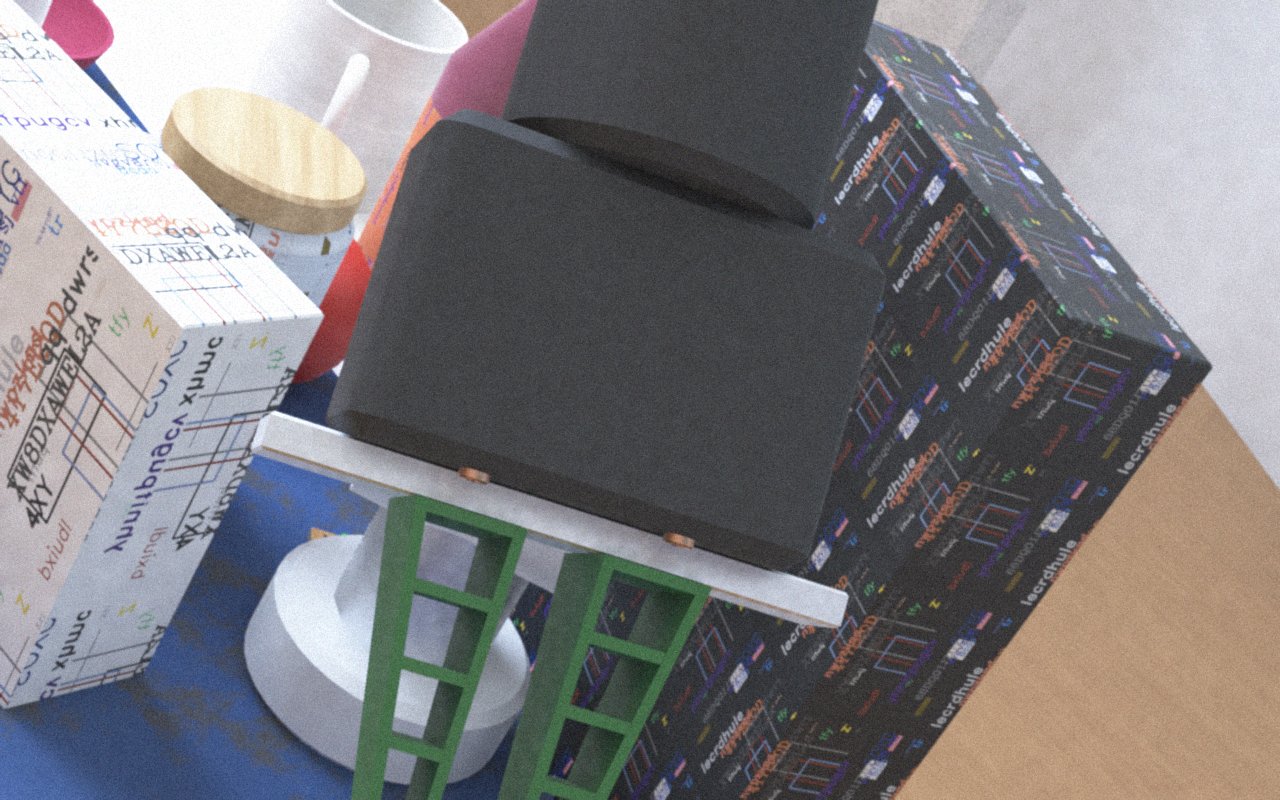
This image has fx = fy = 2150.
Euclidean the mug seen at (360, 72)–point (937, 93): 38.5 cm.
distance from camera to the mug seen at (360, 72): 102.1 cm.
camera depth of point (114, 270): 63.0 cm.
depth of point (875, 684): 66.6 cm.
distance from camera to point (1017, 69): 511.8 cm.
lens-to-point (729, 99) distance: 32.9 cm.
